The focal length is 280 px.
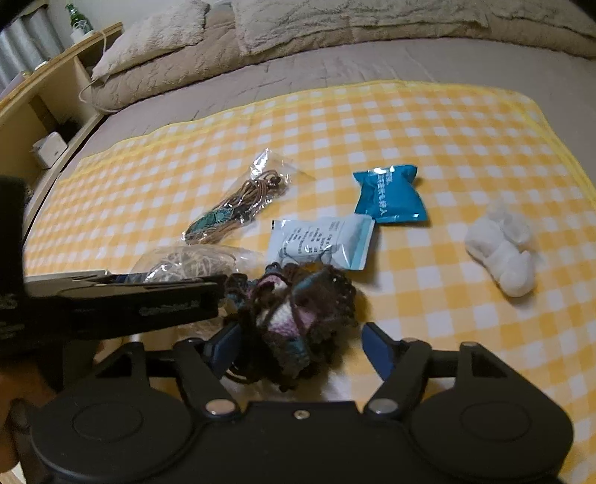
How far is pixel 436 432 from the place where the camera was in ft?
0.145

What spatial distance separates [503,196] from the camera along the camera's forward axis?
22.8 cm

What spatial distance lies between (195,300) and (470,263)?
205 mm

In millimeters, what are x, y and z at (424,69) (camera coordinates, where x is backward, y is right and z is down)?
(-393, 222, -354)

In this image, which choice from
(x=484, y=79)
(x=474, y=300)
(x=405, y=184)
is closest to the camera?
(x=474, y=300)

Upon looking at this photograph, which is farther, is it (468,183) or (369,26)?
(369,26)

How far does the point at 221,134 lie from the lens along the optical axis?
0.391 m

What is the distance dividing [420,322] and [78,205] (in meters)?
0.578

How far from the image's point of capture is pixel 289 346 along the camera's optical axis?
14.2cm

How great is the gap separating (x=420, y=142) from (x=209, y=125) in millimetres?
342

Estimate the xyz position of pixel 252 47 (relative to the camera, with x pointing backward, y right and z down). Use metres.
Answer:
(-0.537, -0.132, -0.532)

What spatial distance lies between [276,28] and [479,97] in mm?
509

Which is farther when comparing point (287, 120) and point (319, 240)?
point (287, 120)

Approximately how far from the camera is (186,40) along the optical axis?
547mm

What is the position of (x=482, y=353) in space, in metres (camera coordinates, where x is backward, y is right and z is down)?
(-0.075, 0.059, 0.032)

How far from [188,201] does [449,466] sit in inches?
14.19

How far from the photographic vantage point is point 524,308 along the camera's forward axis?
0.168 metres

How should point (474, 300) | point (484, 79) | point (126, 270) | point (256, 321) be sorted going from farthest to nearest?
point (484, 79) > point (126, 270) > point (474, 300) > point (256, 321)

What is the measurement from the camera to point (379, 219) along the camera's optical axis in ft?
0.768

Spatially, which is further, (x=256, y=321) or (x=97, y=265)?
(x=97, y=265)

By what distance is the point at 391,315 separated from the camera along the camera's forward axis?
19.6 cm

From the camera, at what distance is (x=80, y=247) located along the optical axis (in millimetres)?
328

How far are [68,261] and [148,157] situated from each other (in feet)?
0.752
